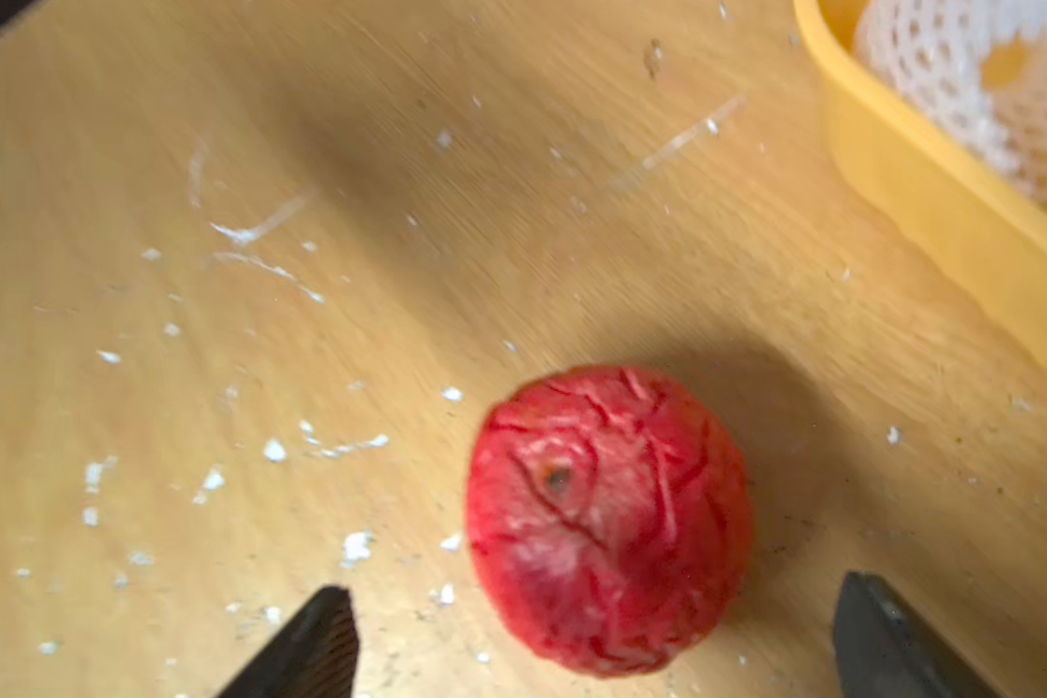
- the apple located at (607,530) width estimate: 2.4in
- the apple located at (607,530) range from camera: 4.9in
